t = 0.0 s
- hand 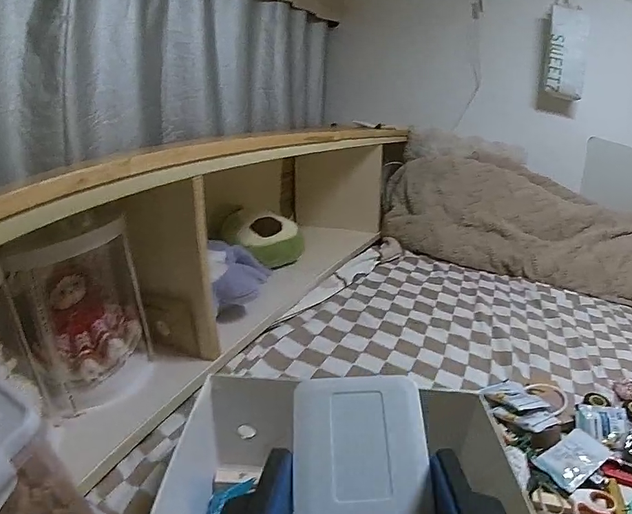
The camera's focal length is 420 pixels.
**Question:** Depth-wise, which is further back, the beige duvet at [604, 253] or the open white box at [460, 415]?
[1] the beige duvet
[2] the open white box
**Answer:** 1

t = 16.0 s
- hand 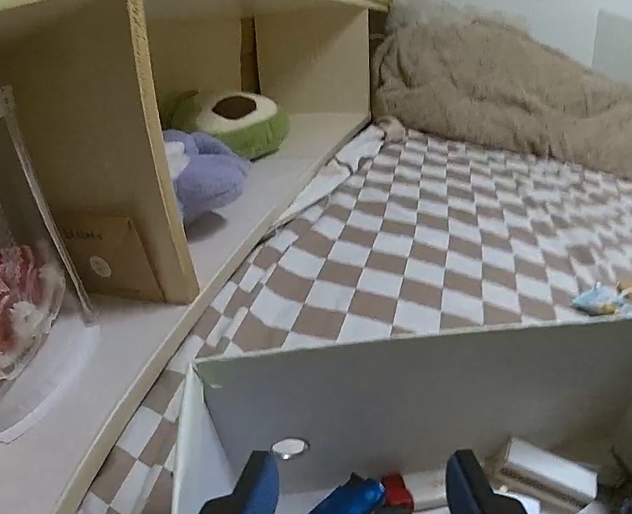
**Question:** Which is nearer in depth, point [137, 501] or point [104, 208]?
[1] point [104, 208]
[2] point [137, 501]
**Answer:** 2

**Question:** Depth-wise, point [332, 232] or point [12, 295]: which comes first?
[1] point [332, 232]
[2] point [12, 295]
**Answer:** 2

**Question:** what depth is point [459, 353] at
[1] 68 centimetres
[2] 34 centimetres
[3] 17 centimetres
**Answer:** 3

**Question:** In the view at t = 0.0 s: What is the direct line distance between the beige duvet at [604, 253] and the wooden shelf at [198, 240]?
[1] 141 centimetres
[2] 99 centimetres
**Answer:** 2

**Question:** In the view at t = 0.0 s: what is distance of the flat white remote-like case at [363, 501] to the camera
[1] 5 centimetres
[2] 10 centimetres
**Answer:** 2

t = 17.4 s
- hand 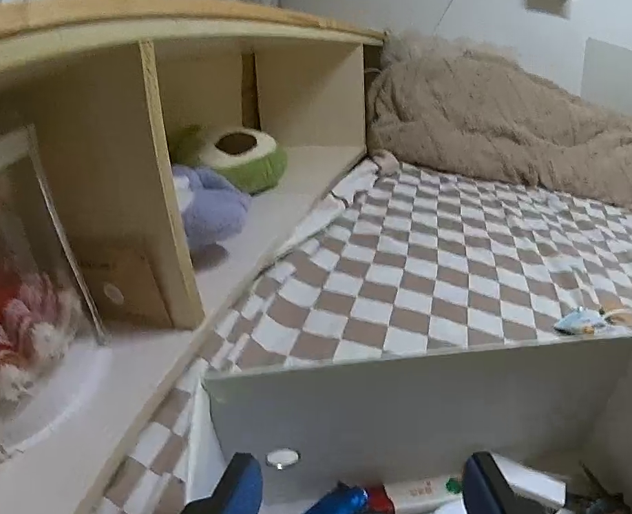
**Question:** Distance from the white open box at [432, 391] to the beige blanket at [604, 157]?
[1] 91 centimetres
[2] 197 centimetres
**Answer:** 1

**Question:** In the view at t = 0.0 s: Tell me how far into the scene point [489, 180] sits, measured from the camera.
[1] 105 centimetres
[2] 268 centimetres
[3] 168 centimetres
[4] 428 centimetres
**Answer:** 1

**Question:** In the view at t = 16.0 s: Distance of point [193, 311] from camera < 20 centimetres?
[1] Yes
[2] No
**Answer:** 2

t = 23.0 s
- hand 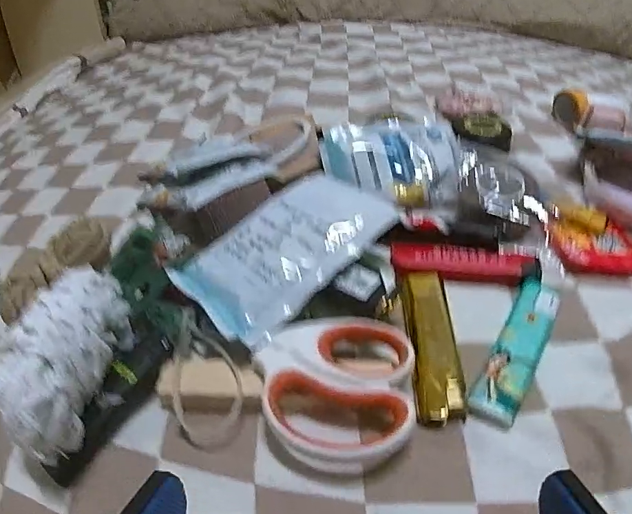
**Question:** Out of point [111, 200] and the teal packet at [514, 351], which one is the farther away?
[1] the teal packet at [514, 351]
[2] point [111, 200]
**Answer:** 2

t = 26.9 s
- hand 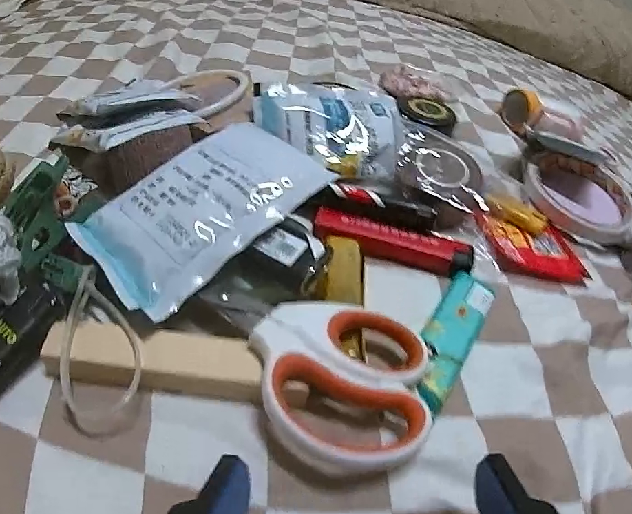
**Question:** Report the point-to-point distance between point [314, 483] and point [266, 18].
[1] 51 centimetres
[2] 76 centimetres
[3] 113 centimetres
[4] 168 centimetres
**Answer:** 1

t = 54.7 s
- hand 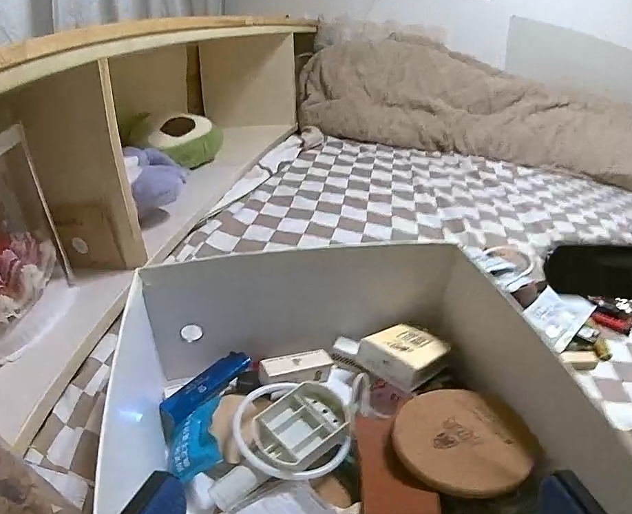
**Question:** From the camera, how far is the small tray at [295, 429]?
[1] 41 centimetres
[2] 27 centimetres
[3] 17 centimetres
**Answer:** 2

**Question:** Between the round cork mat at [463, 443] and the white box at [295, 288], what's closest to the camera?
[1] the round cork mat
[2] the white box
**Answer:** 1

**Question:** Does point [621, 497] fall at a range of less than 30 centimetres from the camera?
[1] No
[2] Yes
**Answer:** 2

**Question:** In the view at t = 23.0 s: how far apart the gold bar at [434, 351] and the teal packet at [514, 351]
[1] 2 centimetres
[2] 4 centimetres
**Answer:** 2

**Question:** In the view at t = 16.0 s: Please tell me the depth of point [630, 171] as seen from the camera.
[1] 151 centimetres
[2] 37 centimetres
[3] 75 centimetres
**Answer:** 3

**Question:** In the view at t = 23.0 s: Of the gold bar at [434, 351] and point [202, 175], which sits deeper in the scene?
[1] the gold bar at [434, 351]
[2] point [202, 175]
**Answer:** 2

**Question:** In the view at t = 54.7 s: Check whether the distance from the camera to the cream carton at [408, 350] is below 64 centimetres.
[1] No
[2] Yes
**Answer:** 2

